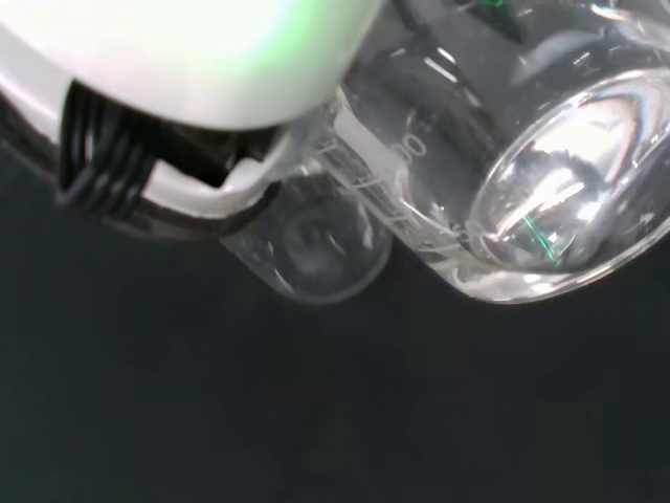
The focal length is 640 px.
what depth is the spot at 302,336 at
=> Approximately 27.2 cm
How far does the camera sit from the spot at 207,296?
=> Approximately 29.8 cm
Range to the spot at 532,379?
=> Approximately 23.3 cm
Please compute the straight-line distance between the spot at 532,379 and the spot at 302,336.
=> Approximately 9.5 cm
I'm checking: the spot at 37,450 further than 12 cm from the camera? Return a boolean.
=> True
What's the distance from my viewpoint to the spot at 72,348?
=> Approximately 31.2 cm
